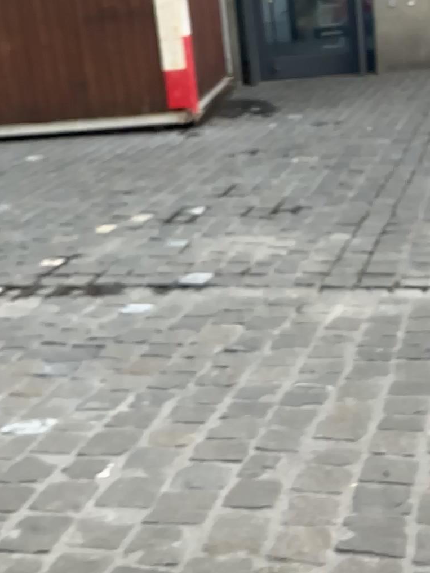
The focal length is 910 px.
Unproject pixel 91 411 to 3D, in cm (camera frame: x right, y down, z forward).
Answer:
(-27, 27, 203)

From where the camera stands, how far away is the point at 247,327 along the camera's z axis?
2.49m

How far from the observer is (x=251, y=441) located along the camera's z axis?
70.9 inches

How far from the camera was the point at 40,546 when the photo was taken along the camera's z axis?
1.51 m

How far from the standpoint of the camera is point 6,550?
4.96ft

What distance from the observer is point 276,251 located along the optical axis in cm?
325

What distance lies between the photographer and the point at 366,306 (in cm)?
257

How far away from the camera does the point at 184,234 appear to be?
3.59 m

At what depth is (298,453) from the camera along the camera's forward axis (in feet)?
5.67

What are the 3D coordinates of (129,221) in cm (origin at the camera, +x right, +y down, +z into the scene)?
(-36, -28, 387)

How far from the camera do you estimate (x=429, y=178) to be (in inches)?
157

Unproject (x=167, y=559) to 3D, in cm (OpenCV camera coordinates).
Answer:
(-7, 42, 143)
